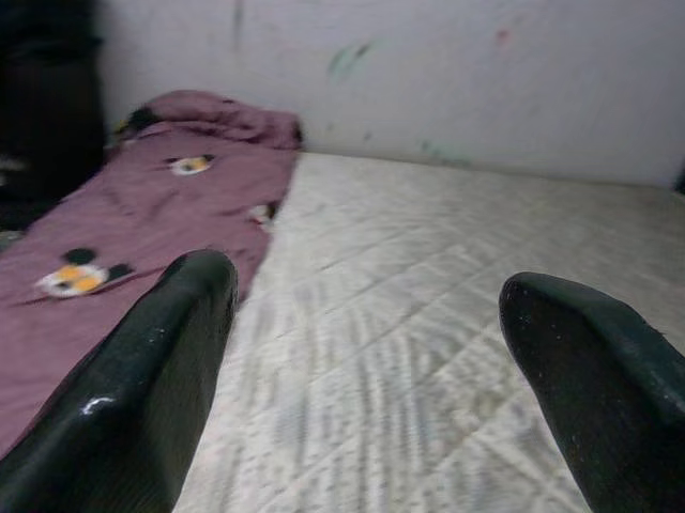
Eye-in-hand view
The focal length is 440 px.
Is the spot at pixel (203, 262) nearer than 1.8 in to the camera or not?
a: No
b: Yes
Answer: a
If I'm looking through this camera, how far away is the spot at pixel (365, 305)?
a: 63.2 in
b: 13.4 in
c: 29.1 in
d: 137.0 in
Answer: c
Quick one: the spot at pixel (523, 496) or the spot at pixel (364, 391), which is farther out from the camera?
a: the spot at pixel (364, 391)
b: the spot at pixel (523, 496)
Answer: a
